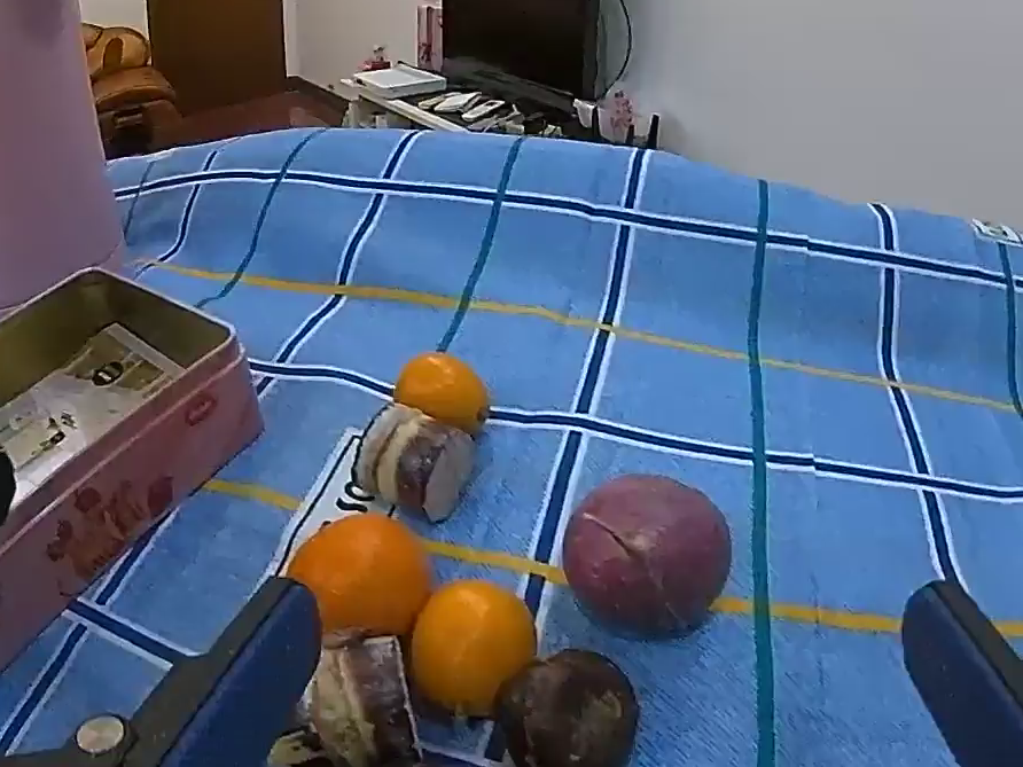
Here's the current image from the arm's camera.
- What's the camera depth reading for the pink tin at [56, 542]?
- 186 mm
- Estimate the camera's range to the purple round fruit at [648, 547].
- 193 mm
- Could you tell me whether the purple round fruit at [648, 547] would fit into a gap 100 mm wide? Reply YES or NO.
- YES
